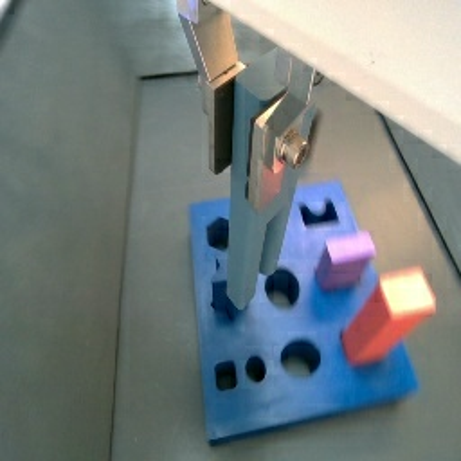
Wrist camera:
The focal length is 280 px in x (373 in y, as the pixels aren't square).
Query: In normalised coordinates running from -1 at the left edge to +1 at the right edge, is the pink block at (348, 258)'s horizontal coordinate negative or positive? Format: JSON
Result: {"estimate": "positive"}
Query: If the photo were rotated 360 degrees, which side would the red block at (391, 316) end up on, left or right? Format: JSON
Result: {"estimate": "right"}
